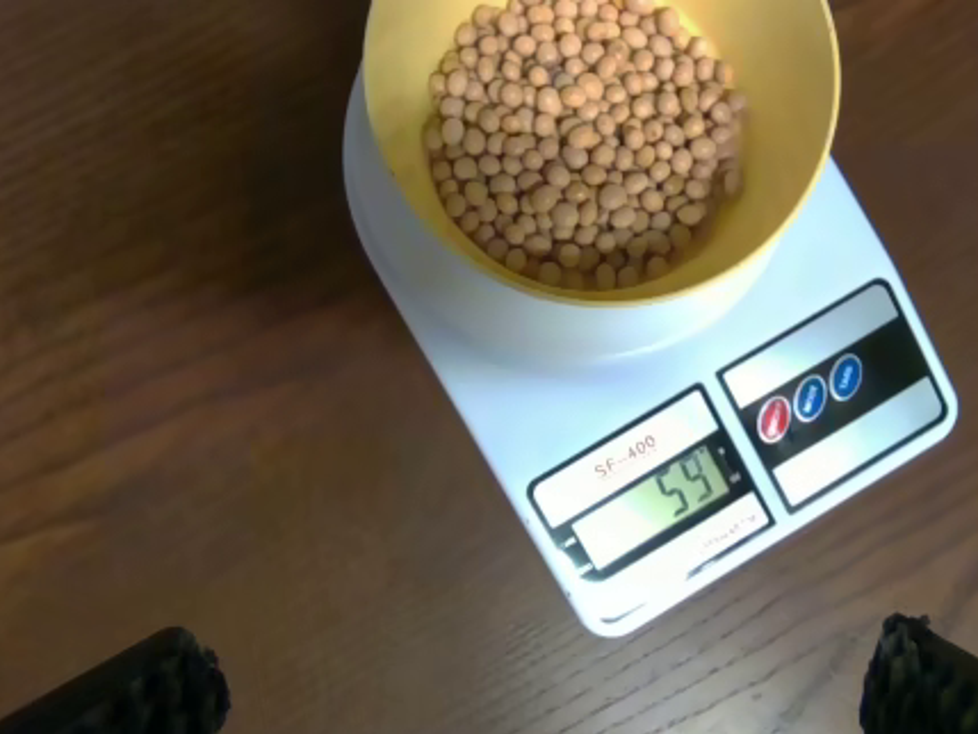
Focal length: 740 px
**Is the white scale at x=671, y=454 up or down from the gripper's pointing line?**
down

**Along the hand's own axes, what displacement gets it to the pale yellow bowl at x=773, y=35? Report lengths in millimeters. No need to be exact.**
right by 62 millimeters, up by 76 millimeters, forward by 155 millimeters

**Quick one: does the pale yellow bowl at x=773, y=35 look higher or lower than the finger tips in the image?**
higher

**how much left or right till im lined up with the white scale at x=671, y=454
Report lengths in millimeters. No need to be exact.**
right by 41 millimeters

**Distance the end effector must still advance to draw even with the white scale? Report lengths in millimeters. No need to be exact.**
~143 millimeters

